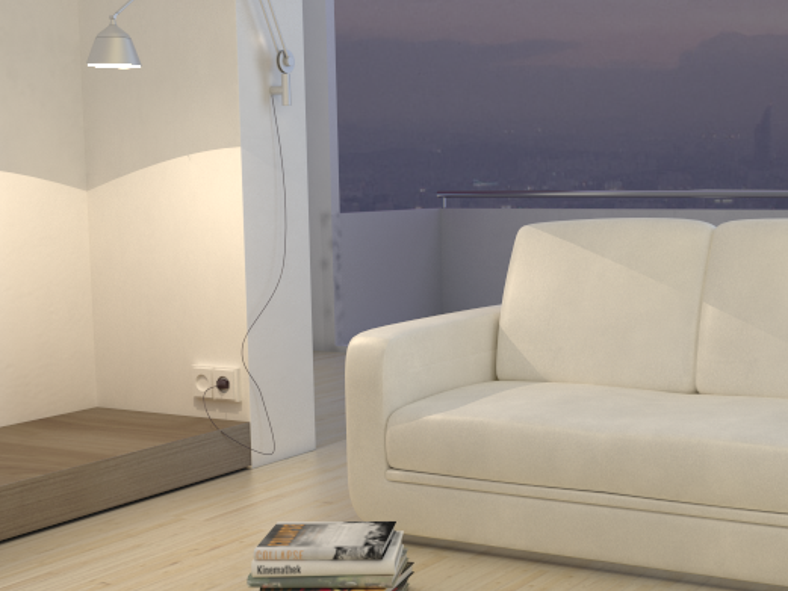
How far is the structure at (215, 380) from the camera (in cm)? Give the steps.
Endpoints: (194, 384), (245, 384)
Real size: about 17.6 cm
Size in pixels = 245 - 194 = 51 px
Focal length: about 1340 px
Depth = focal length * real size / size in pixels = 1340 * 17.6 / 51 = 462.4 cm
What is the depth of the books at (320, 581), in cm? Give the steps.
Endpoints: (249, 586), (412, 561)
Real size: about 38.5 cm
Size in pixels = sqrt((412 - 249)^2 + (586 - 561)^2) = 165 px
Depth = focal length * real size / size in pixels = 1340 * 38.5 / 165 = 312.7 cm
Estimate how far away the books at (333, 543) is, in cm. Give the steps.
Endpoints: (259, 543), (391, 543)
Real size: about 30.8 cm
Size in pixels = 391 - 259 = 132 px
Depth = focal length * real size / size in pixels = 1340 * 30.8 / 132 = 312.7 cm
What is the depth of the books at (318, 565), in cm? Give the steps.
Endpoints: (251, 573), (402, 543)
Real size: about 35.9 cm
Size in pixels = sqrt((402 - 251)^2 + (573 - 543)^2) = 154 px
Depth = focal length * real size / size in pixels = 1340 * 35.9 / 154 = 312.4 cm
